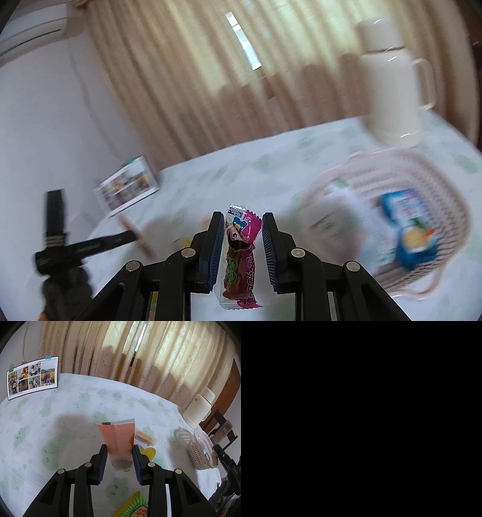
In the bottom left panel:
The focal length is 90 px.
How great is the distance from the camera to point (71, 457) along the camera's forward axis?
16.5cm

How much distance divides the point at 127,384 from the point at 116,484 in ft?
1.337

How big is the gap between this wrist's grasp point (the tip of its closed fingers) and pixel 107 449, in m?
0.020

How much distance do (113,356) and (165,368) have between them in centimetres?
50.3

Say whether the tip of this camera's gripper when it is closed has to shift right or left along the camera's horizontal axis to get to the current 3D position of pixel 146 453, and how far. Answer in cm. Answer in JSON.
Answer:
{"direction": "right", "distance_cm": 5.9}

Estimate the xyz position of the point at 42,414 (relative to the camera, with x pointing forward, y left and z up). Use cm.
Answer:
(20.5, 23.4, 2.7)

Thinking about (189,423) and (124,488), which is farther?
(189,423)

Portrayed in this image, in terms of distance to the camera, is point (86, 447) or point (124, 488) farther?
point (86, 447)

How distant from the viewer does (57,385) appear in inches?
12.33

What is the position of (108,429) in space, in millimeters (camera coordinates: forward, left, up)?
(108, 14, -7)

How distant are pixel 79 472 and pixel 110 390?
383mm

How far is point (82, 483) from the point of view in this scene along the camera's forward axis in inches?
2.09

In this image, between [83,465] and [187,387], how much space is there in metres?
1.241

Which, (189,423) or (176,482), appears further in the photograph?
(189,423)

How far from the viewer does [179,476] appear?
2.27 inches

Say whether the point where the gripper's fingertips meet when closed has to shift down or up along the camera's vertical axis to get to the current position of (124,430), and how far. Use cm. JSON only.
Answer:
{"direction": "up", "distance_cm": 2.6}

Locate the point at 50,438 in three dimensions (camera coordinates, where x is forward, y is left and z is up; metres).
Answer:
(0.172, 0.165, -0.036)

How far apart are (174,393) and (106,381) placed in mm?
804

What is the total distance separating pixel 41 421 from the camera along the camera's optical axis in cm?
18.9

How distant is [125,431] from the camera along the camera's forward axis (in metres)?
0.108

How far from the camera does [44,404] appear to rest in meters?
0.233

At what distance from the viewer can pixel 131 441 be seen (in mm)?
114

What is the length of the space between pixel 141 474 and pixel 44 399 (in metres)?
0.365

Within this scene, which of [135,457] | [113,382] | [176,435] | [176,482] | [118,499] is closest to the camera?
[176,482]

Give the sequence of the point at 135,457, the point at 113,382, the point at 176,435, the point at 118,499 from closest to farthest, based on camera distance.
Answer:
the point at 135,457
the point at 118,499
the point at 176,435
the point at 113,382

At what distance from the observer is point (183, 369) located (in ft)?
2.188

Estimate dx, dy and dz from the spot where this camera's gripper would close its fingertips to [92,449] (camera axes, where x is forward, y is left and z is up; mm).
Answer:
(64, 61, -23)
